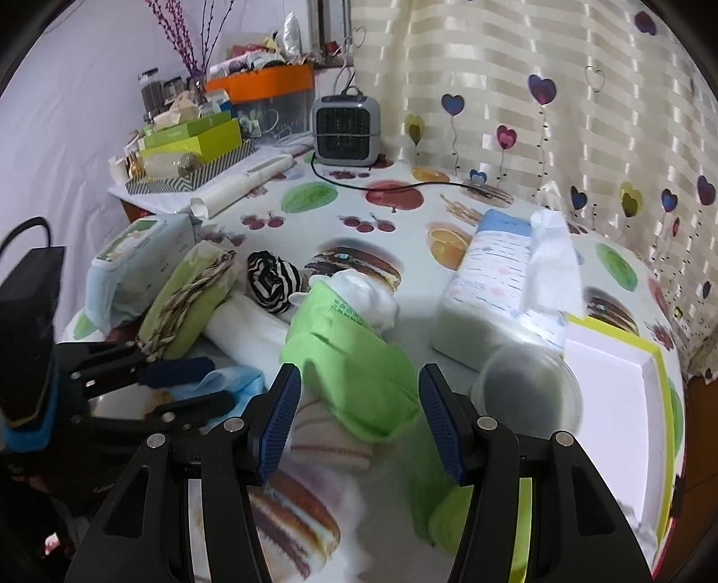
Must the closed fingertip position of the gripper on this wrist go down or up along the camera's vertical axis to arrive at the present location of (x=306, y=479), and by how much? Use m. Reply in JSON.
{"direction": "down", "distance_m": 0.075}

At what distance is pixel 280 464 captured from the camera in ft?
0.493

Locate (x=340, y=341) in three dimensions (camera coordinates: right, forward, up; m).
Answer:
(-0.009, 0.149, -0.022)

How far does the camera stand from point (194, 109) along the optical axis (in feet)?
1.510

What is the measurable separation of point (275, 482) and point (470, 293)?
171 mm

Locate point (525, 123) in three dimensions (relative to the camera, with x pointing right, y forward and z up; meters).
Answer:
(0.334, 0.387, 0.353)

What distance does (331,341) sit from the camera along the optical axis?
0.150 metres

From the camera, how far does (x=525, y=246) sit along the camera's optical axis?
17.6 centimetres

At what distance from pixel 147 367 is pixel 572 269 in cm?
28.3

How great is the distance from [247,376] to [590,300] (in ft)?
1.159

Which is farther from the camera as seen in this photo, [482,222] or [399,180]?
[399,180]

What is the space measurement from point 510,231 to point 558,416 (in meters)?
0.147

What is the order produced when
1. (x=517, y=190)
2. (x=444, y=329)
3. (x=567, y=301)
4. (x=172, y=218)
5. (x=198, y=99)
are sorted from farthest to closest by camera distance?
(x=198, y=99) > (x=517, y=190) > (x=172, y=218) > (x=444, y=329) > (x=567, y=301)

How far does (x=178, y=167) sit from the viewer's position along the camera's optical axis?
0.415 metres

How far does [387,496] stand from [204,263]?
0.219 m

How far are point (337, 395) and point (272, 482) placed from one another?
8.1cm

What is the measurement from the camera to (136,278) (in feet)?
0.693

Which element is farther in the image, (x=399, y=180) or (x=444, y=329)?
(x=399, y=180)

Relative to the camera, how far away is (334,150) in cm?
43.7

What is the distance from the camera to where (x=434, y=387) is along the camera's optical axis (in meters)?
0.098

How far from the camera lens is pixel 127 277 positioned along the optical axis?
0.658ft

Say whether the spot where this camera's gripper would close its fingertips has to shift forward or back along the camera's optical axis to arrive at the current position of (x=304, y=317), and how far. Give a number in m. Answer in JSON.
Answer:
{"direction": "forward", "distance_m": 0.039}

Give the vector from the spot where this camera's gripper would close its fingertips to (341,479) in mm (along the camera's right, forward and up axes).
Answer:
(-11, 15, -74)

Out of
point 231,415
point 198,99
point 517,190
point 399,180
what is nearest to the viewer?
point 231,415

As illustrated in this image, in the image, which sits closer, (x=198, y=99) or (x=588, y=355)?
(x=588, y=355)

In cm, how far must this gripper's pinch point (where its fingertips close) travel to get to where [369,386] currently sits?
0.9

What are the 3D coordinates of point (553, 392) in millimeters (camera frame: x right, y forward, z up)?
(106, 116, -49)
